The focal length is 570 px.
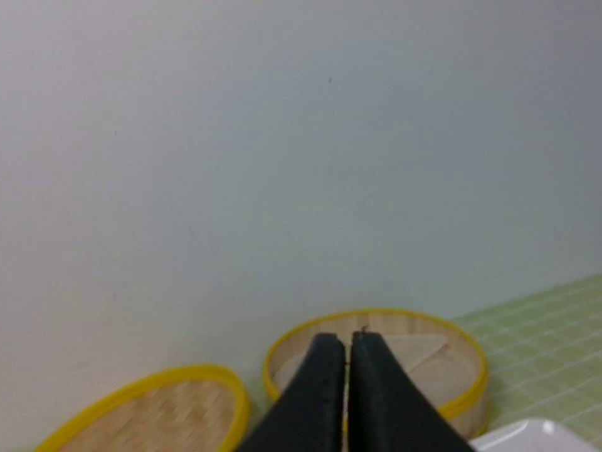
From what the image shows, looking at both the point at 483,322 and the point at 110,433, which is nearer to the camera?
the point at 110,433

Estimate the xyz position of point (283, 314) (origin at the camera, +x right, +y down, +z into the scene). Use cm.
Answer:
(-2.3, 11.6, 74.6)

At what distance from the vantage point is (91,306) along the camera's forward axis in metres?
0.636

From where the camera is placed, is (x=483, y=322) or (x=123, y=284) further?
(x=483, y=322)

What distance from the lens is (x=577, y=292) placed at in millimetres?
997

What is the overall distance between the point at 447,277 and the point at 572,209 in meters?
0.261

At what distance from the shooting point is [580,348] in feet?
2.624

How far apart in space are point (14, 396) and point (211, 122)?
0.365 metres

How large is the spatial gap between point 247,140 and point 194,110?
0.223 feet

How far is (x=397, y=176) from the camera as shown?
0.757 metres

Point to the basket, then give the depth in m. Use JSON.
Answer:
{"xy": [464, 383], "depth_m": 0.634}

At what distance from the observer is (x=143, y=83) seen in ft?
1.950

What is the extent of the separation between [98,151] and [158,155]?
59 mm

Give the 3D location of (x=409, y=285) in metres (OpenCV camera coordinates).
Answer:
(0.160, 0.088, 0.826)

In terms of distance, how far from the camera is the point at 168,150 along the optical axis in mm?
622

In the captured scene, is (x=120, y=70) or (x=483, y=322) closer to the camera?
(x=120, y=70)

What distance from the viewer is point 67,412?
26.00 inches

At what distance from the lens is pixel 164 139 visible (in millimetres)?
617
